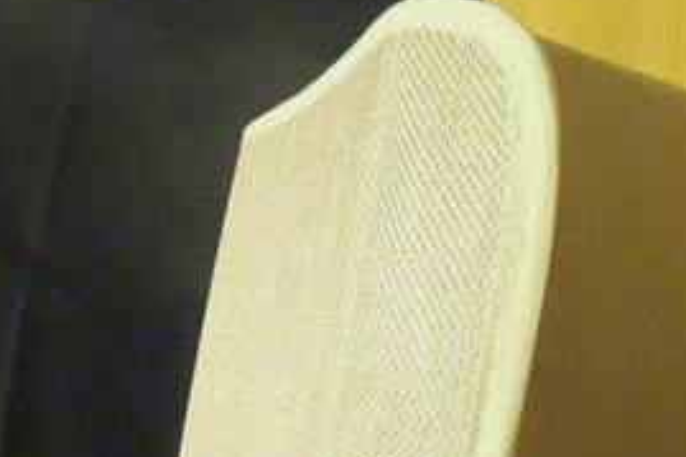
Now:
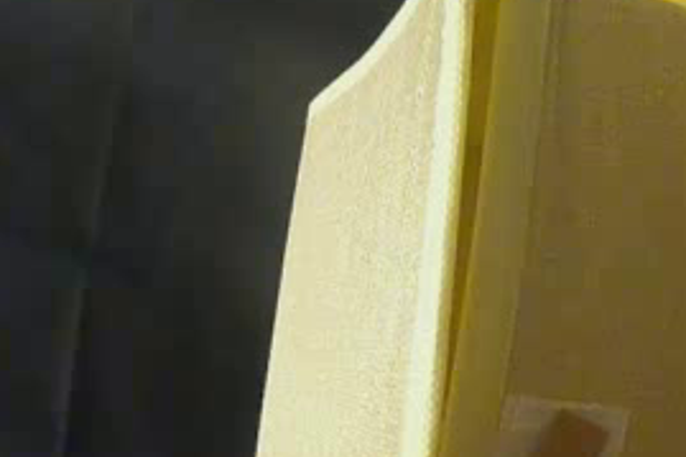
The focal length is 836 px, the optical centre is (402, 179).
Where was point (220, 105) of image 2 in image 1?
[162, 126]
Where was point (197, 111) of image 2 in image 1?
[140, 127]
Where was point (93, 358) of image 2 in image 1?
[29, 368]
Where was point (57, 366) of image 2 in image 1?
out of view
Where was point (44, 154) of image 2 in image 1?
out of view
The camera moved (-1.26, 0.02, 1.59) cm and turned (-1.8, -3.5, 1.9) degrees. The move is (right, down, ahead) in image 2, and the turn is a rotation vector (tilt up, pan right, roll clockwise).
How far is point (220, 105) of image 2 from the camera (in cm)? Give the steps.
Same point in image 1: (162, 126)
Lens distortion: too large to triangulate
Estimated depth ≈ 87.2 cm
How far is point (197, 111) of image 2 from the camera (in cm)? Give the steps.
Same point in image 1: (140, 127)
Lens distortion: too large to triangulate
Estimated depth ≈ 86.7 cm
